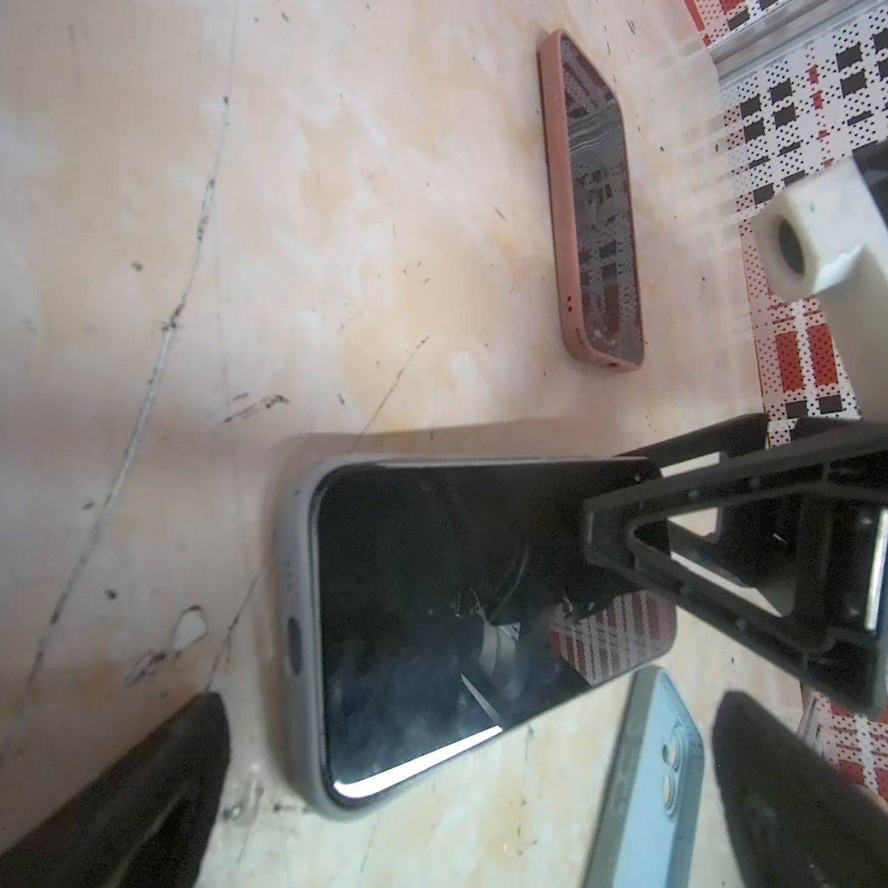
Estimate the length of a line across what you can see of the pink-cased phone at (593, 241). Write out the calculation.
Actual span ≈ 15.0 cm
Edge pixels: (575, 41), (605, 367)
Span in pixels = √((605 - 575)² + (367 - 41)²) = 327 px
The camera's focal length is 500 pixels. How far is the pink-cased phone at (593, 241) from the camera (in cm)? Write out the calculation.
Depth = focal length · actual span / span in pixels = 500 · 15.0 / 327 = 22.9 cm
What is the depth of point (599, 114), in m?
0.257
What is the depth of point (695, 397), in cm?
36.9
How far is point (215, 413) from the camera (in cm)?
10.6
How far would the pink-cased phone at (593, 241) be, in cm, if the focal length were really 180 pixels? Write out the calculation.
Depth = focal length · actual span / span in pixels = 180 · 15.0 / 327 = 8.3 cm
